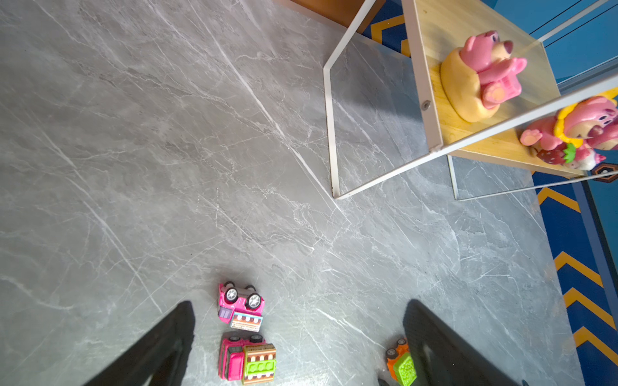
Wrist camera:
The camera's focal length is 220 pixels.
(1) how wide the pink toy car at (241, 303) is? Round it. Tell me briefly.
Solution: The pink toy car at (241, 303): about 0.04 metres.
(2) Between the orange car at (400, 363) and the pink toy car at (241, 303), what's the distance? Round it. Tell me briefly.
Solution: About 0.21 metres, straight-line.
(3) How far away does the pink toy car at (241, 303) sit from the point where this was shot? Round it. Tell me briefly.
Solution: Maybe 0.21 metres.
(4) Say the depth of the orange car at (400, 363). Round it. Tell me briefly.
Solution: Estimated at 0.27 metres.
